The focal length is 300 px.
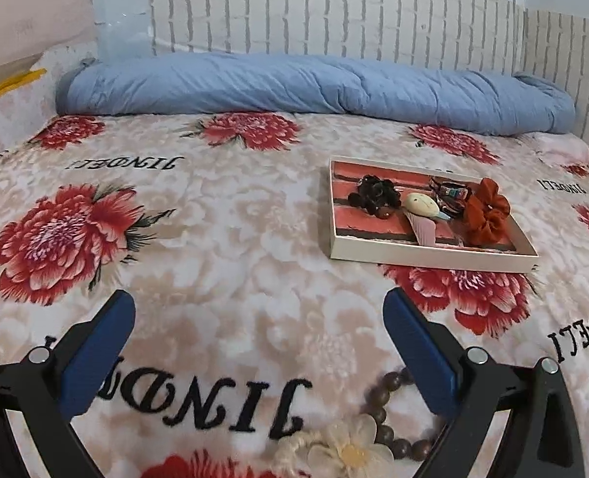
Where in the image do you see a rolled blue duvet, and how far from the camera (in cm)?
[306,89], 79.0 cm

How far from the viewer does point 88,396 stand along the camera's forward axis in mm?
64

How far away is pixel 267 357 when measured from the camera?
0.860ft

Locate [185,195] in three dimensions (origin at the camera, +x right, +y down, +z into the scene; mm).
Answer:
(-171, -67, 453)

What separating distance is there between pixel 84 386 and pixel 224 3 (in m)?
1.314

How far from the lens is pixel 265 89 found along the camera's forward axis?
2.551 feet

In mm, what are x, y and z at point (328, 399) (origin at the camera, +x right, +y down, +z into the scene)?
(33, 139, 235)

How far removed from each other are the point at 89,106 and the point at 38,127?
0.188 m

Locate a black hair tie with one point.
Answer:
(375, 192)

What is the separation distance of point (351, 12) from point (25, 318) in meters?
1.375

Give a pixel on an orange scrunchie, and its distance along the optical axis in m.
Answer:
(487,211), 0.400 m

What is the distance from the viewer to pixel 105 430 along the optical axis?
0.176m

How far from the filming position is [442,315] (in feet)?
1.024

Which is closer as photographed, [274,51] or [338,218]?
[338,218]

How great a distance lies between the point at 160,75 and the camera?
742 mm

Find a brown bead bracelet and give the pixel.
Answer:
[393, 426]

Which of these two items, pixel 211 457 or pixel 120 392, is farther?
pixel 120 392

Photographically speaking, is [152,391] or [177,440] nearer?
[177,440]

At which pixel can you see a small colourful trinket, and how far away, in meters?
(448,193), 0.502 meters

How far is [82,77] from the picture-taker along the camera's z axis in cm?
71.0

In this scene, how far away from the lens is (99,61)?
2.942 feet

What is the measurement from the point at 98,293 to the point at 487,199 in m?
0.546

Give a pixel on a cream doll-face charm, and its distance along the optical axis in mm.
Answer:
[419,205], 412 mm
